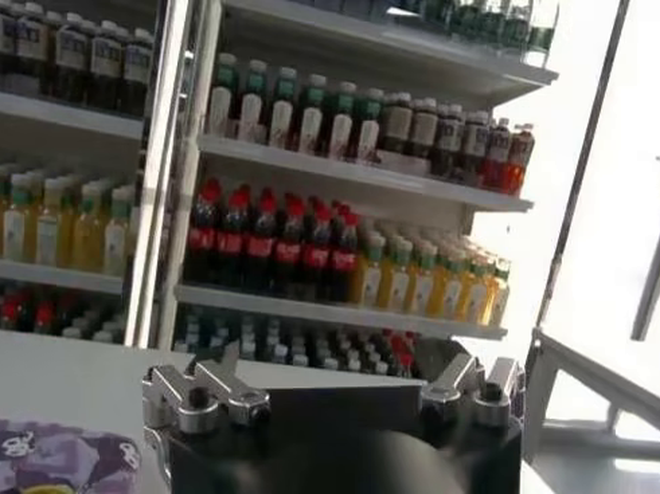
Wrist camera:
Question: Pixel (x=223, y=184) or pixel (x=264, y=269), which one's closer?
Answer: pixel (x=264, y=269)

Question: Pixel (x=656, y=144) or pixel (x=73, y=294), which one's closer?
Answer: pixel (x=73, y=294)

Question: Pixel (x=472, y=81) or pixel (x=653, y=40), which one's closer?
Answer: pixel (x=472, y=81)

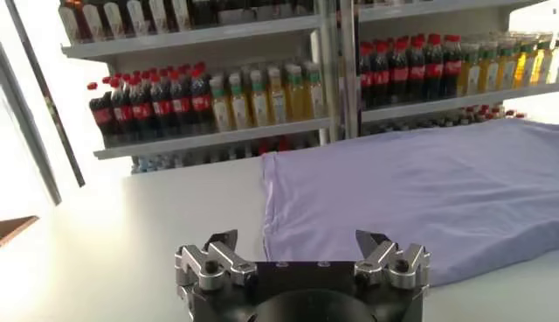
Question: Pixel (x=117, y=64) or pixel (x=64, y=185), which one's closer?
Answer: pixel (x=117, y=64)

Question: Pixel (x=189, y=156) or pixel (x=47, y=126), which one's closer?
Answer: pixel (x=189, y=156)

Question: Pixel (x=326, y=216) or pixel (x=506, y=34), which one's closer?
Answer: pixel (x=326, y=216)

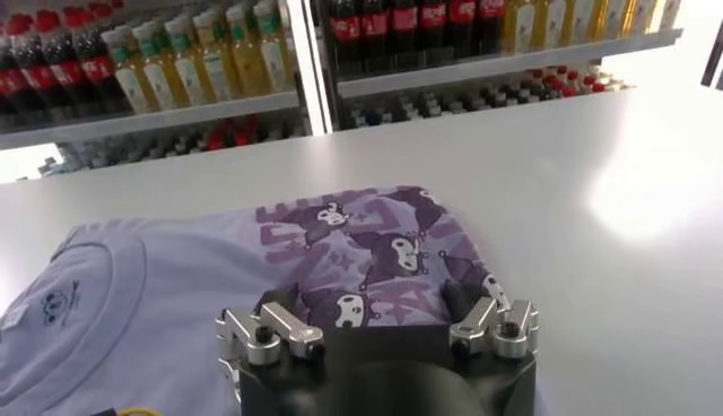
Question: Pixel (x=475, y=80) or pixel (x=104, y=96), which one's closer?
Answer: pixel (x=104, y=96)

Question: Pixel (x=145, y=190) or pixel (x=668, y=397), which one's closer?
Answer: pixel (x=668, y=397)

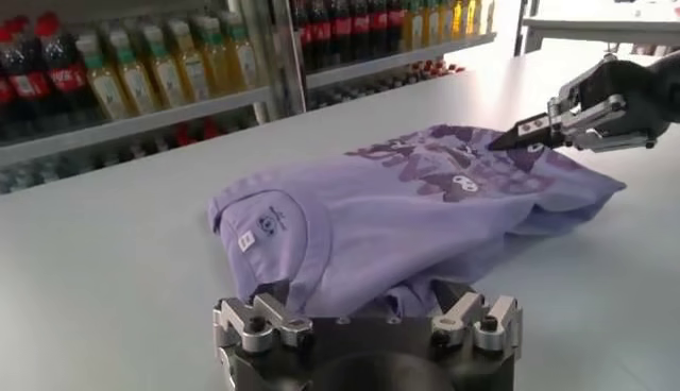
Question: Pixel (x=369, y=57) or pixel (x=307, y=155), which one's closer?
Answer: pixel (x=307, y=155)

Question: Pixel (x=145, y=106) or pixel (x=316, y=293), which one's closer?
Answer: pixel (x=316, y=293)

